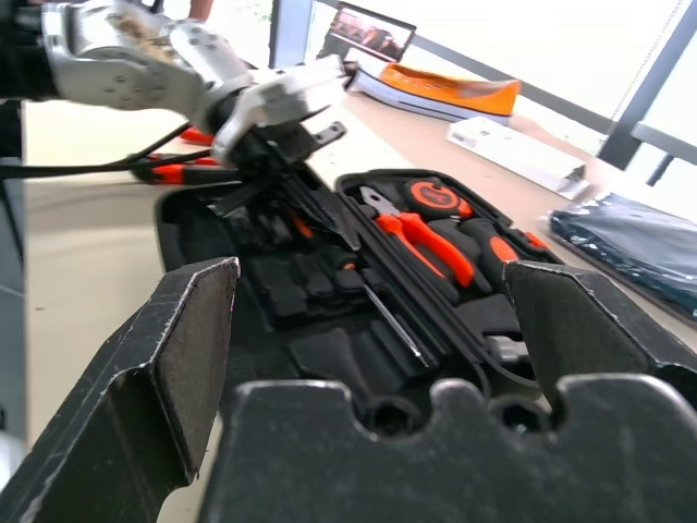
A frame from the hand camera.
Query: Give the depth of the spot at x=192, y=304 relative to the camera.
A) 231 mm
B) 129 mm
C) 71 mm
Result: C
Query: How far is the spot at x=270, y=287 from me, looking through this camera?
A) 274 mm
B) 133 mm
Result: A
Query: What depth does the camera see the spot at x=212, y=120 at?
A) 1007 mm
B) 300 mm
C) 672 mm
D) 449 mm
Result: B
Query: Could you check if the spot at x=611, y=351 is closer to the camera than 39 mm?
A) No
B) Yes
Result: A
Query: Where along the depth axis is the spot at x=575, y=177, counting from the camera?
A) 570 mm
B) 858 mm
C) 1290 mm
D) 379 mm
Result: A
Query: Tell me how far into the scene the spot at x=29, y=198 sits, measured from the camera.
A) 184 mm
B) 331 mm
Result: B
